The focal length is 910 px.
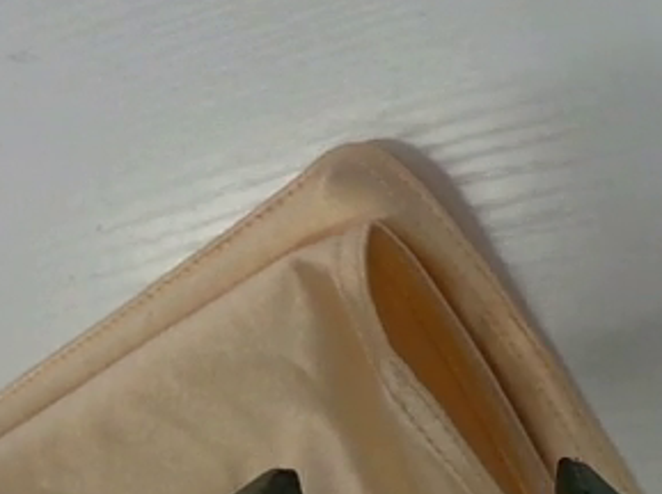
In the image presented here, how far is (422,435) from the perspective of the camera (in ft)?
0.688

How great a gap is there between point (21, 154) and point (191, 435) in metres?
0.083

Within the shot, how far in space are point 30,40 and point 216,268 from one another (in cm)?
7.1

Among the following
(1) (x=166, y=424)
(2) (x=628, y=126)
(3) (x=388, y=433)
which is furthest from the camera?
(1) (x=166, y=424)

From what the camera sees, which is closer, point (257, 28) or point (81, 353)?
point (257, 28)

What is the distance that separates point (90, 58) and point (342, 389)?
100 mm

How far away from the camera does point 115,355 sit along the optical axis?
244mm

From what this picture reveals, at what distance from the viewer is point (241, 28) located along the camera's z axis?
0.218 m

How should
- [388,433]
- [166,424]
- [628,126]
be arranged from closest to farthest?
[628,126]
[388,433]
[166,424]

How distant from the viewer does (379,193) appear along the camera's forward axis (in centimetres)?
20.0

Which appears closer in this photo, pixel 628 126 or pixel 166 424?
pixel 628 126

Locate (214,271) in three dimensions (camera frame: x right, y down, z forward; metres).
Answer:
(-0.028, 0.006, 0.229)

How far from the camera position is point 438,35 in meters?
0.201

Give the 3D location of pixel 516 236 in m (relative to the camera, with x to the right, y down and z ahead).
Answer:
(0.041, -0.002, 0.199)

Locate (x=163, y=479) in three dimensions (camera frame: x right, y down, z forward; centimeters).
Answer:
(-4.4, 6.2, 24.3)

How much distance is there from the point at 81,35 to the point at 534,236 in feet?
0.391

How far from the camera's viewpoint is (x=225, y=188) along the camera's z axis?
0.739 feet

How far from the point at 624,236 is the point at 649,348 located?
0.025 meters

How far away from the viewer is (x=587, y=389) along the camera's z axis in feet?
0.644

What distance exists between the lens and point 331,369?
0.217m

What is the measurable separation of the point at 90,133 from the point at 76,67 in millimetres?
16

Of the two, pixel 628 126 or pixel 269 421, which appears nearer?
pixel 628 126

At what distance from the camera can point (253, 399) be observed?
22.9cm
